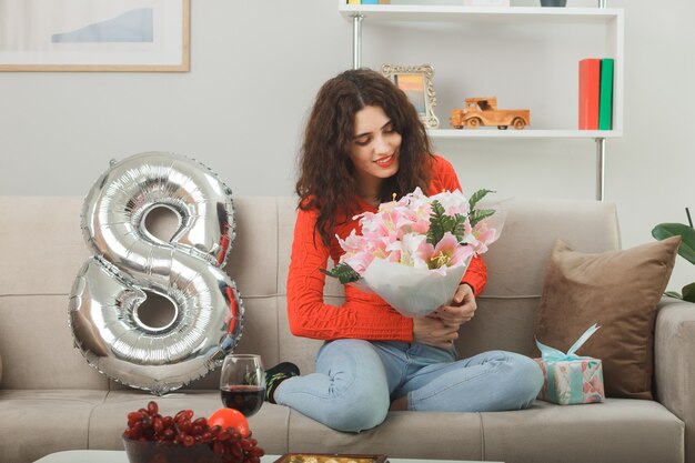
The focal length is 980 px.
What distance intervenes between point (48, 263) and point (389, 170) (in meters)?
0.98

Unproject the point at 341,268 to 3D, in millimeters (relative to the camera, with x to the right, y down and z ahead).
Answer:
(-13, 77, 2059)

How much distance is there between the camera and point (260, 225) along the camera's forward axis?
8.84 ft

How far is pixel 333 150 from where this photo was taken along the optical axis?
8.18 ft

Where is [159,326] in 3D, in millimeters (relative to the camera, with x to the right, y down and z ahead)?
(-507, 257, 2627)

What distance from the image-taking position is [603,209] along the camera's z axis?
2.71 meters

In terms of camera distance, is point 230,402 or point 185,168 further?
point 185,168

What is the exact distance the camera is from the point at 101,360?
98.1 inches

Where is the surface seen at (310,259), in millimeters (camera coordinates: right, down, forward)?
(-92, 69, 2422)

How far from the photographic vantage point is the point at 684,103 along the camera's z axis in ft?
12.3

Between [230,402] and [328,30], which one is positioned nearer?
[230,402]

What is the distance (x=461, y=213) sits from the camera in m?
1.96

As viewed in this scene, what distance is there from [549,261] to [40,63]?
221 centimetres

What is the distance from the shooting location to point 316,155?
2.52 metres

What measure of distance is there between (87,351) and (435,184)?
1000mm

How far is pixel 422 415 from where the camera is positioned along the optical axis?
2.14m

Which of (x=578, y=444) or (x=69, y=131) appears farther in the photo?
(x=69, y=131)

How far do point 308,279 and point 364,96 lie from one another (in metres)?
0.49

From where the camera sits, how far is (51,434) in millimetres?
2160

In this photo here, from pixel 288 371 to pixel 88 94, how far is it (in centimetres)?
184

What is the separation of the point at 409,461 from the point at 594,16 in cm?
241

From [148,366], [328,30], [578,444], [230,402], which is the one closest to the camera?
[230,402]

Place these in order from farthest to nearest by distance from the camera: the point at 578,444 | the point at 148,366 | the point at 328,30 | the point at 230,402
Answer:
the point at 328,30 → the point at 148,366 → the point at 578,444 → the point at 230,402
